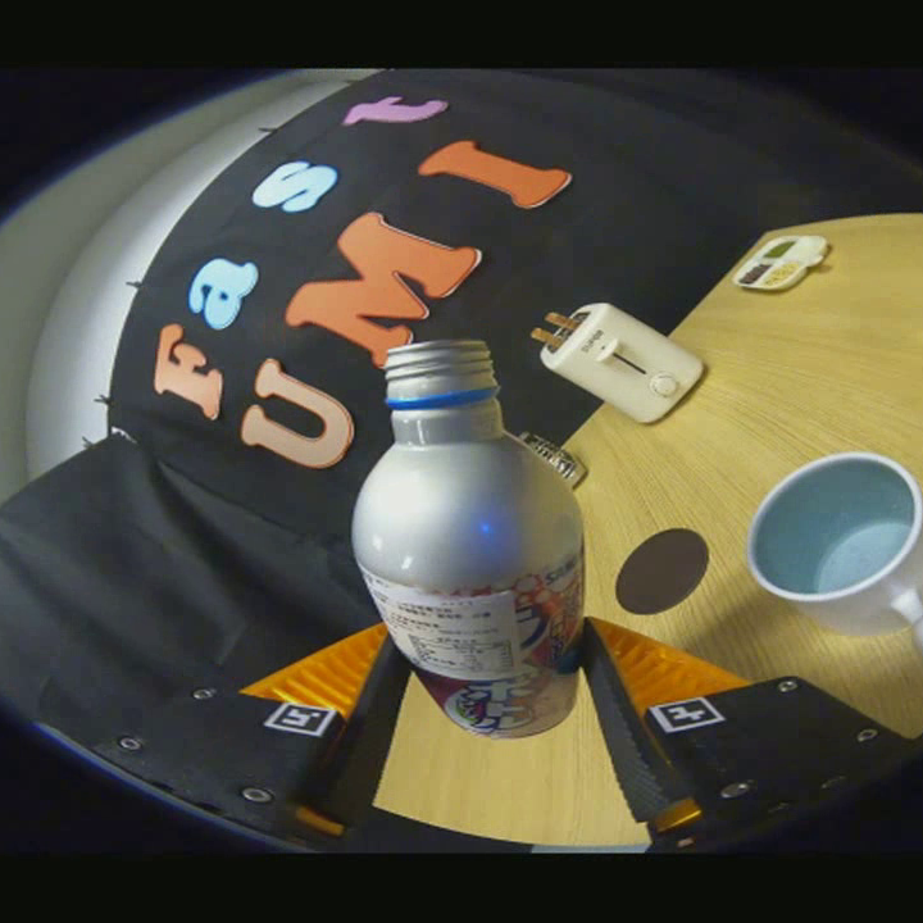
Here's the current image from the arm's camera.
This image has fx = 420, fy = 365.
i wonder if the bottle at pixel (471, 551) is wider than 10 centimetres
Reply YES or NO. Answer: NO
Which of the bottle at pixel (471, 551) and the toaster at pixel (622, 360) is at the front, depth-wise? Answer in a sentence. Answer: Between the bottle at pixel (471, 551) and the toaster at pixel (622, 360), the lens is nearest to the bottle.
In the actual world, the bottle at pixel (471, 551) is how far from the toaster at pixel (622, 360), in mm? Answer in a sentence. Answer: The distance of the bottle at pixel (471, 551) from the toaster at pixel (622, 360) is about 400 millimetres.
